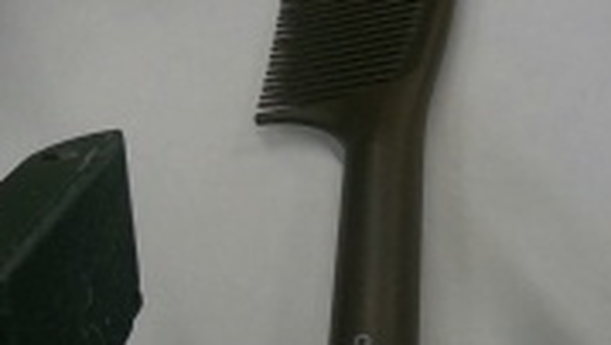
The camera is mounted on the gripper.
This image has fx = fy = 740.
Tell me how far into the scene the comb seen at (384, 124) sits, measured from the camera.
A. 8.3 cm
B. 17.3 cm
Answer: B
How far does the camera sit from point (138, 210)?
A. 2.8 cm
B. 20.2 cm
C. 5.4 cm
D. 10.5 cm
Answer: B
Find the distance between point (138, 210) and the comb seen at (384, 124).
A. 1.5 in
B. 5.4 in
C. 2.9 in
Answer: C
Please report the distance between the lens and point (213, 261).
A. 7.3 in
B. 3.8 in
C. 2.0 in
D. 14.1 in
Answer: A
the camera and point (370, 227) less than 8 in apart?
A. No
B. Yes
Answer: B
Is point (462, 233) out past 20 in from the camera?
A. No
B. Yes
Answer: A
